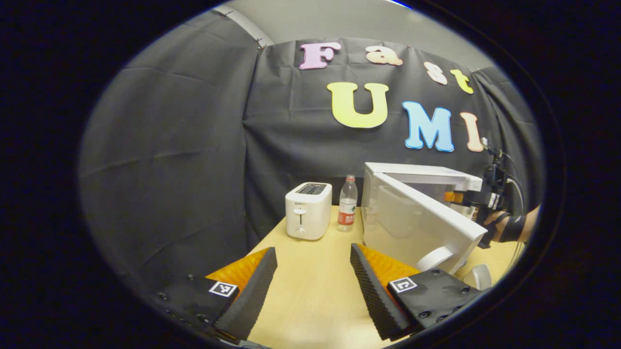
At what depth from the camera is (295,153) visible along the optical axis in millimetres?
837

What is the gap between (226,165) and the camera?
0.727 meters

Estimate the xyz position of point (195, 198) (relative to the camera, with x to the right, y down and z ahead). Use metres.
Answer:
(-0.506, 0.115, 0.545)

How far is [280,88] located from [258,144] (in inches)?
16.84

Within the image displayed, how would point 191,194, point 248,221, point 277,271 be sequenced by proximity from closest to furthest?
point 277,271
point 191,194
point 248,221

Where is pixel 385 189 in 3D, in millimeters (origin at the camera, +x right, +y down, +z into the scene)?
(183, 40, 348)

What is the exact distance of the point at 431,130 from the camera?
703 mm

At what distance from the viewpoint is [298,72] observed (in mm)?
810

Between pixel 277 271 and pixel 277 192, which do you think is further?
pixel 277 192

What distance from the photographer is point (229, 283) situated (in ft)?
0.213

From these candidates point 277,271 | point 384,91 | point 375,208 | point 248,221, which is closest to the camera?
point 277,271

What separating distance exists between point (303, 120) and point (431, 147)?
0.779 metres

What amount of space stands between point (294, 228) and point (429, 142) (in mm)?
900

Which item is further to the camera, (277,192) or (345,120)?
(277,192)

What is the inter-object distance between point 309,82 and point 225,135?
60.2 cm

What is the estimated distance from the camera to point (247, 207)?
36.82 inches

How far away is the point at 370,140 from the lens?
782 mm

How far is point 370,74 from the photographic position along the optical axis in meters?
0.745

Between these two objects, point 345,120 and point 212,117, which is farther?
point 345,120

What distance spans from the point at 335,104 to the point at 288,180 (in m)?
0.556

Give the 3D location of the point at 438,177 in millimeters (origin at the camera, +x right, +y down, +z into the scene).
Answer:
(409, 8, 375)

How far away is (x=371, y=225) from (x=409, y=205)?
22.5 centimetres

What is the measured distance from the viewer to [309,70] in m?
0.805
